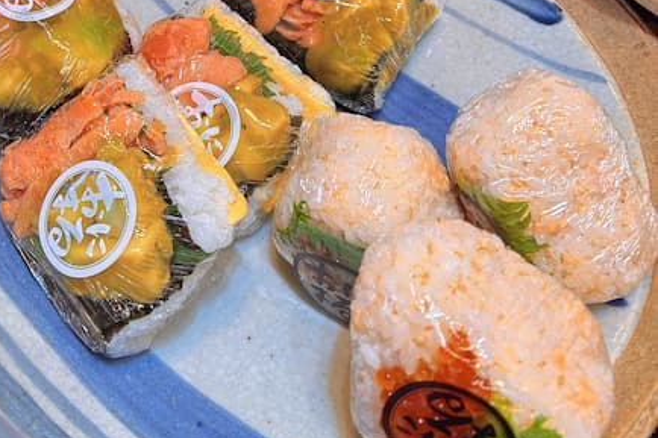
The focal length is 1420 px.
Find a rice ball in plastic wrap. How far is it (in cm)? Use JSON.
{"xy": [475, 366], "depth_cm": 38.5}
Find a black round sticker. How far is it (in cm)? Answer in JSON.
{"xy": [451, 437], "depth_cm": 38.9}
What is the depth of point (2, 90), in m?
0.47
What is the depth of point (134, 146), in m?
0.44
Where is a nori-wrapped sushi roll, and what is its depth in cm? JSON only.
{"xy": [117, 209], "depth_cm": 43.0}
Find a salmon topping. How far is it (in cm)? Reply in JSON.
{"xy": [72, 146], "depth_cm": 44.7}
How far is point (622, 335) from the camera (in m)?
0.44
